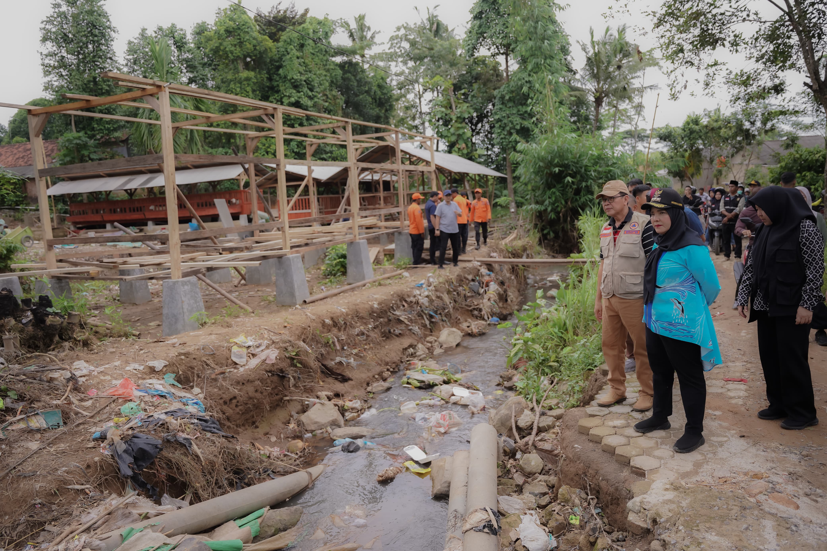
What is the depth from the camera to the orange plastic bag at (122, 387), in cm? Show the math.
Opposite edges: (105, 392), (133, 392)
Real size across the line of sight ≈ 26.3 cm
Apparent size = 133 - 105 = 28 px
Focal length ≈ 530 px
Depth = focal length · real size / apparent size = 530 · 26.3 / 28 = 497.8 cm
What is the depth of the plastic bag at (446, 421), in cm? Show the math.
Opposite edges: (432, 429), (460, 418)
Real size across the line of sight ≈ 34.8 cm
Apparent size = √((460 - 432)² + (429 - 418)²) = 30 px
Depth = focal length · real size / apparent size = 530 · 34.8 / 30 = 614.8 cm
